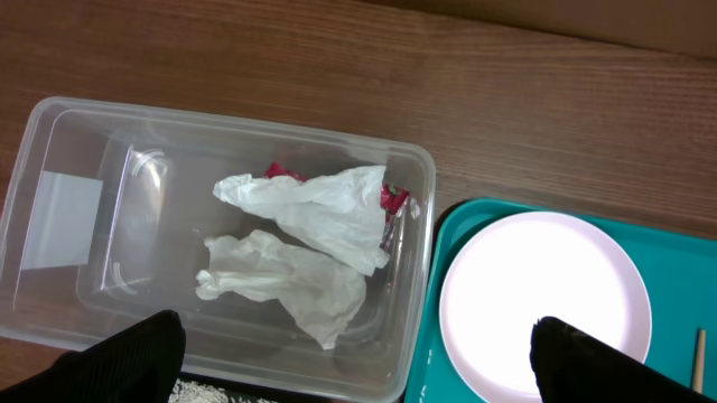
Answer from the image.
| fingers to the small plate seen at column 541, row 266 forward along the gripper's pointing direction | 21.1 cm. |
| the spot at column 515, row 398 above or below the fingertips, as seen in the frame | Below. |
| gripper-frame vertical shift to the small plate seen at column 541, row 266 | Down by 13.4 cm. |
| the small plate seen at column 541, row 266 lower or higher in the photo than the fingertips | Higher. |
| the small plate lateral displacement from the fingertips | Right by 17.3 cm. |
